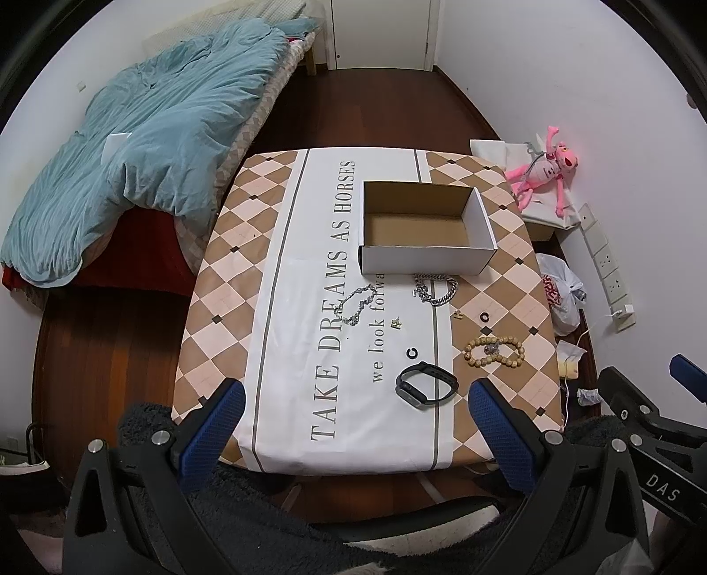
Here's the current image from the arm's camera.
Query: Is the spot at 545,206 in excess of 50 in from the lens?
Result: no
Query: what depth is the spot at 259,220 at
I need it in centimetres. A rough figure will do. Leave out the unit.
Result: 44
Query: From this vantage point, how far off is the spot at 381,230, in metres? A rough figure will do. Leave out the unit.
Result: 0.42
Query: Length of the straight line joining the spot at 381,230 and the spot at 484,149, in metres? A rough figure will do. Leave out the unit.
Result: 0.83
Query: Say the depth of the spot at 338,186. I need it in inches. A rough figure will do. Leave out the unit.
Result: 18
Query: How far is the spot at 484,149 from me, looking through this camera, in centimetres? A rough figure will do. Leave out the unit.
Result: 88
